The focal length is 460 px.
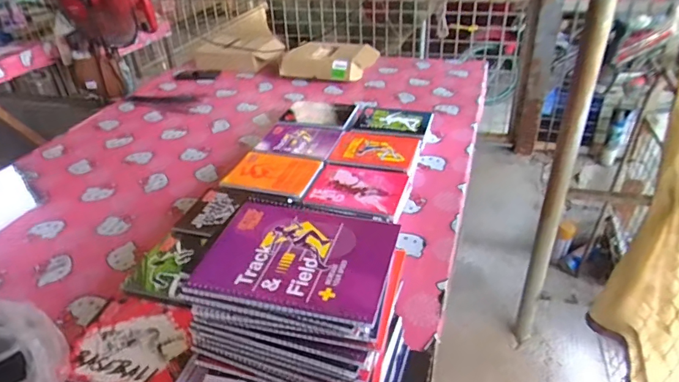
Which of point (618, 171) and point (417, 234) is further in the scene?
point (618, 171)

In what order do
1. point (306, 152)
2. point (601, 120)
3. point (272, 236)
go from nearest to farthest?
1. point (272, 236)
2. point (306, 152)
3. point (601, 120)

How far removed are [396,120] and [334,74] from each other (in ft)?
1.628

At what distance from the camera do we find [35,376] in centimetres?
63.9

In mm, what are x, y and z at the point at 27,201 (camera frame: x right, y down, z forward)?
(-755, 24, 1104)

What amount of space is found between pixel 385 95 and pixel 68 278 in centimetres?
108.5

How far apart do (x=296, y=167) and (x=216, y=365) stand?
24.18 inches

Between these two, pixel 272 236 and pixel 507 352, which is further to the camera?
pixel 507 352

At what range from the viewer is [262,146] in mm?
1201

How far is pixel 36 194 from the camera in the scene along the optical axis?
1.152m

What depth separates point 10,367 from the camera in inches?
25.72

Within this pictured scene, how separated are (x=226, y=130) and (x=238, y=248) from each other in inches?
37.95

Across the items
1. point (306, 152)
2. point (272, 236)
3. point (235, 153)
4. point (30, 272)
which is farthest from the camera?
point (235, 153)

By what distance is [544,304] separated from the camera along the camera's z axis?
69.36 inches

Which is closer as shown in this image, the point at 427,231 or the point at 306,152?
the point at 427,231

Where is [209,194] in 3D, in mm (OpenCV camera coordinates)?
(-292, 8, 1028)

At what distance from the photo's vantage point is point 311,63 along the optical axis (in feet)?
5.557

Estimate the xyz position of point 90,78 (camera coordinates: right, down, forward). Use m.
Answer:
(-1.320, -0.599, 2.426)

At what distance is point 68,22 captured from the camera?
2.353 meters

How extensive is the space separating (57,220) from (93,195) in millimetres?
101

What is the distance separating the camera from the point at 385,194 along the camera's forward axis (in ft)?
3.208

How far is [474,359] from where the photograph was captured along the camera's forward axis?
1.726 metres

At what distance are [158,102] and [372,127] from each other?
84.2cm
